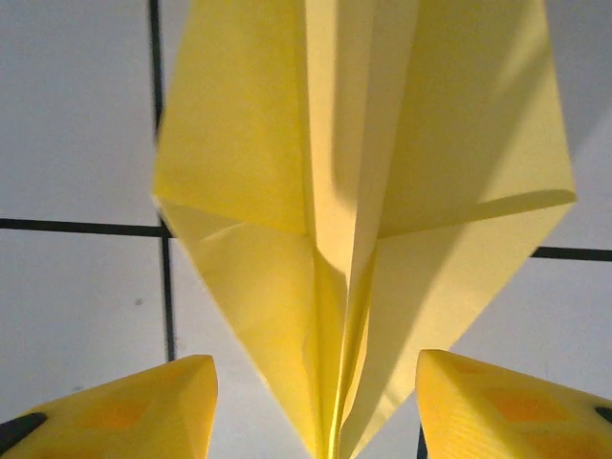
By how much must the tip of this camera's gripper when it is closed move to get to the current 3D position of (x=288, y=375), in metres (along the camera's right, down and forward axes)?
(-0.008, 0.017, 0.043)

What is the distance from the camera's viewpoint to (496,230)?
4.49 inches

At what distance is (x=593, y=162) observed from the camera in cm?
11.8

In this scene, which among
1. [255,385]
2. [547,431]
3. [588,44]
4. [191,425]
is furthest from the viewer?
[255,385]

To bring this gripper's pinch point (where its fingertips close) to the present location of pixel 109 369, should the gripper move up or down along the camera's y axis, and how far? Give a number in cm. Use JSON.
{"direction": "down", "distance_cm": 2.1}

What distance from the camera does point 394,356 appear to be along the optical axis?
0.13 metres

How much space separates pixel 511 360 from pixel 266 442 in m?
0.10

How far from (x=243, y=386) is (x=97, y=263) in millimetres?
74

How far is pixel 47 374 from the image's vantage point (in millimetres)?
157

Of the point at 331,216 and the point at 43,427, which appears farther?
the point at 331,216

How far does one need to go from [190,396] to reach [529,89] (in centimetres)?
12.1

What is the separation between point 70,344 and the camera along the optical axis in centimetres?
15.3

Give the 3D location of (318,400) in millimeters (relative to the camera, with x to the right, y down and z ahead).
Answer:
(5, 62, 140)

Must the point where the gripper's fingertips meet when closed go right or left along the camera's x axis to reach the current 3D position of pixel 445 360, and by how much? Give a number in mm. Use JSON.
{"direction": "right", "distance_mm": 28}

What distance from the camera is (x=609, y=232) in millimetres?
122

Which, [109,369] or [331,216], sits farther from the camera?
[109,369]

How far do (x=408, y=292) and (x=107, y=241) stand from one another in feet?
0.37

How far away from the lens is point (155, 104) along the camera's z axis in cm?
12.9

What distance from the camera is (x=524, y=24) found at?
106mm

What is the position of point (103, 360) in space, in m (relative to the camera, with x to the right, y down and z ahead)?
(-0.082, 0.052, 0.153)

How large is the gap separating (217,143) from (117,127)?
42 millimetres

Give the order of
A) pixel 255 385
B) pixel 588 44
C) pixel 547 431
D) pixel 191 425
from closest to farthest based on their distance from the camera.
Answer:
pixel 547 431
pixel 191 425
pixel 588 44
pixel 255 385

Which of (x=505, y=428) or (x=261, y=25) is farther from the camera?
(x=261, y=25)

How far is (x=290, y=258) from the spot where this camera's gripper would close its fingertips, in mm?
45

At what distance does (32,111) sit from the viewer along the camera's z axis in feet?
0.44

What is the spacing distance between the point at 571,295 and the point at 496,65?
3.18 inches

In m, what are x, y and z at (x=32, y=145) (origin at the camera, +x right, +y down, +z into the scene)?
(-0.100, -0.032, 0.136)
